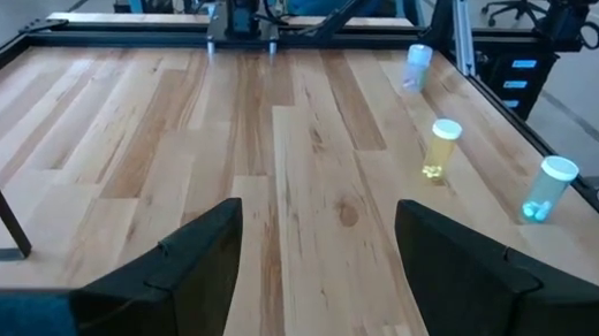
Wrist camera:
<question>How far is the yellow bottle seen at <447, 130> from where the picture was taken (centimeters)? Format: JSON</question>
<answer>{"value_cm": 36.4}</answer>
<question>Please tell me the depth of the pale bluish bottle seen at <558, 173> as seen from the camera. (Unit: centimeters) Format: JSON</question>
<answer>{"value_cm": 31.8}</answer>
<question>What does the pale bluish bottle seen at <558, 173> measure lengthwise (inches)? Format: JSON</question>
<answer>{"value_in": 2.7}</answer>
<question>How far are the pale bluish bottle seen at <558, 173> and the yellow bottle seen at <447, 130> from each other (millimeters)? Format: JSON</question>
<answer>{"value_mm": 98}</answer>
